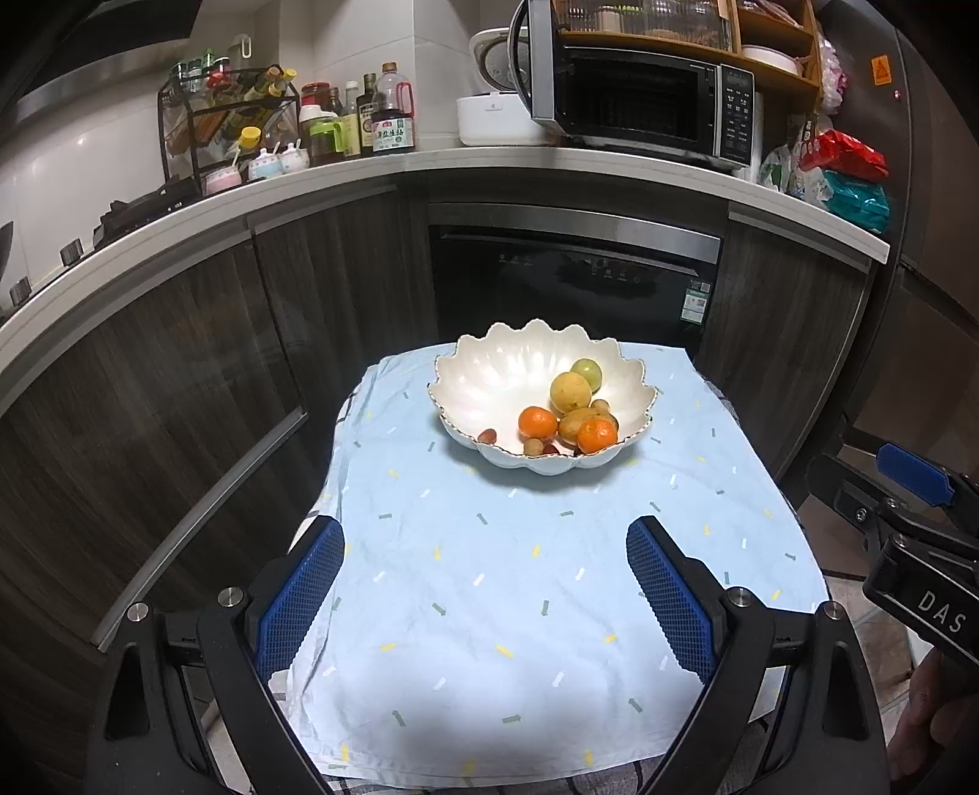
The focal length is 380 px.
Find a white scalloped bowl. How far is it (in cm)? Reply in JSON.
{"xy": [501, 373], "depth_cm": 54.6}
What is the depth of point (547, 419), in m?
0.430
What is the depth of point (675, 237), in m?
0.538
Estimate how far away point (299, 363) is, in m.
0.584
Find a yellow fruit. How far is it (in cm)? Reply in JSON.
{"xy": [569, 390], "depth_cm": 45.6}
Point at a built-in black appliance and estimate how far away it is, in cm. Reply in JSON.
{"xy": [634, 280], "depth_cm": 62.6}
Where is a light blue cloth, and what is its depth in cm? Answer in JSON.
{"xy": [484, 641], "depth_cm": 27.5}
